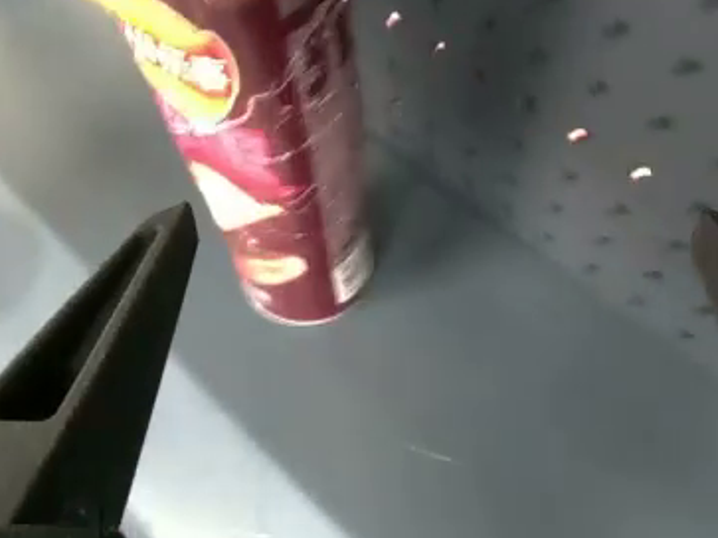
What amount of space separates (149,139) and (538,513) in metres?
0.29

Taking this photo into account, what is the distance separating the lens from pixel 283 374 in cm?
31.0

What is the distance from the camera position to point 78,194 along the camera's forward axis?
0.36 metres

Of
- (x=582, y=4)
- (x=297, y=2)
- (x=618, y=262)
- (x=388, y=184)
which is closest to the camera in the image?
(x=297, y=2)

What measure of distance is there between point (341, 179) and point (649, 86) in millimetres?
111

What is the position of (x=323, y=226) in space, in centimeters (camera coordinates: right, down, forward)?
(-1.3, -1.6, 24.8)

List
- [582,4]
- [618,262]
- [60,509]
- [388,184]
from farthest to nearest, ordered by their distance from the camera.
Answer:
[388,184]
[618,262]
[582,4]
[60,509]

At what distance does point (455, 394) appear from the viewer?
30.1 centimetres

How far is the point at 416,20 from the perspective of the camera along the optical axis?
0.913ft

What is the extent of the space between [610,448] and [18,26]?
1.422 ft

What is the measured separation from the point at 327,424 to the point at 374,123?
16.7cm

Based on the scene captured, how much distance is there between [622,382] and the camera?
0.30 metres

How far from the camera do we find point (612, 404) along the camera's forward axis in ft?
0.96

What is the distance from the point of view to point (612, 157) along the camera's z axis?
0.804 feet

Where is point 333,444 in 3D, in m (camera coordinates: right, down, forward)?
(-0.011, 0.079, 0.295)

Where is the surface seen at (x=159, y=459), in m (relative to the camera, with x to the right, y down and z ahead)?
(-0.088, 0.084, 0.295)

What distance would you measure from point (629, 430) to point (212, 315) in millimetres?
204

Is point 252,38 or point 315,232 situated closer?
point 252,38

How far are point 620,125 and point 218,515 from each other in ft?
0.75

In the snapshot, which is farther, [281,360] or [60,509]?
[281,360]

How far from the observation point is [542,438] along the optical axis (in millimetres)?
288

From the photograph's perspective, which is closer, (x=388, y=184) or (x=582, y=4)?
(x=582, y=4)

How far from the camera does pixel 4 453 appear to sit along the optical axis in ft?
0.24
